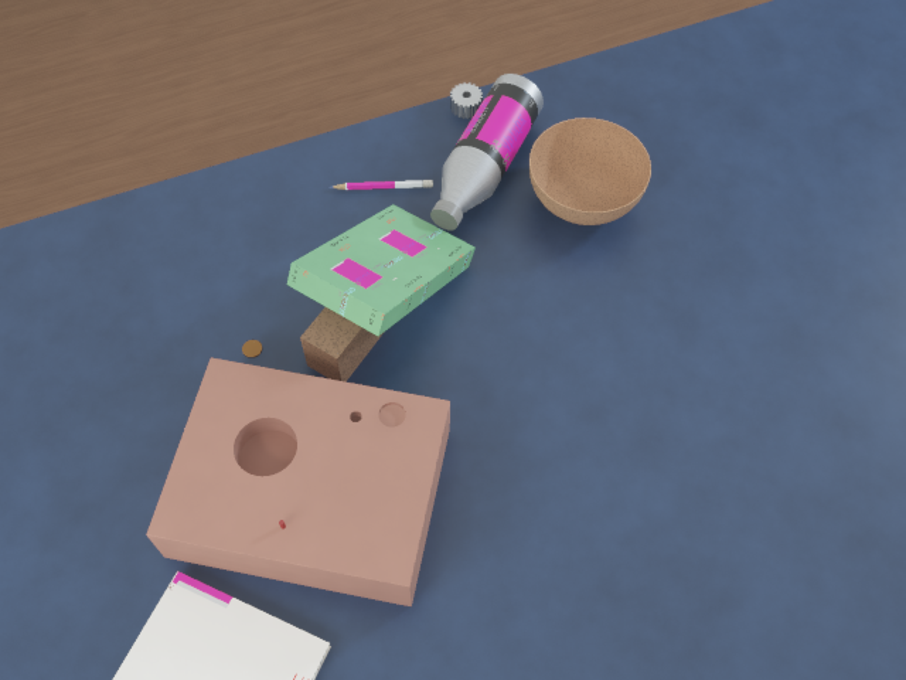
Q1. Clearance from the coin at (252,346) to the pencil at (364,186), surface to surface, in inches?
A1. 7.6 inches

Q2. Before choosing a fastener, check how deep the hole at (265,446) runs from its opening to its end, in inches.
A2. 1.0 inches

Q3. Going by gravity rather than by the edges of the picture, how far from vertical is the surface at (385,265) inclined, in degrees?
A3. 61 deg

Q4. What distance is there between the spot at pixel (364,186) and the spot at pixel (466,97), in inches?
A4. 6.5 inches

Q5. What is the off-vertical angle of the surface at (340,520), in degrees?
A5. 90 deg

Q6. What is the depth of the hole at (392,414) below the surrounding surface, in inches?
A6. 0.2 inches

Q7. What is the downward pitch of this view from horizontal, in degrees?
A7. 60 deg

